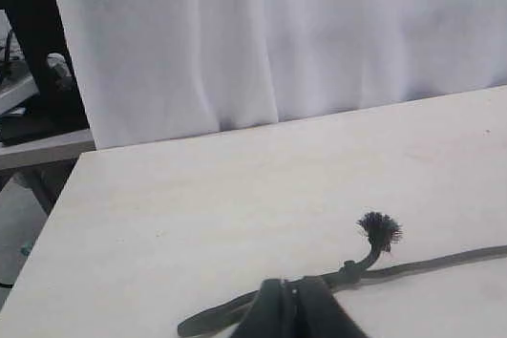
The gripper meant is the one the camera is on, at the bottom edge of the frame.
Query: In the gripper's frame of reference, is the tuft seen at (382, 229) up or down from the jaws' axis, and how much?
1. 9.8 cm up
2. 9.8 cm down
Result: 2. 9.8 cm down
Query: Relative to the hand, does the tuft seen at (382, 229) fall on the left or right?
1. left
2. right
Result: 2. right
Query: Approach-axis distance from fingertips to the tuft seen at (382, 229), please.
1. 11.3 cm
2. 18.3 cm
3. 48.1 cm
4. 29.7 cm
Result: 4. 29.7 cm
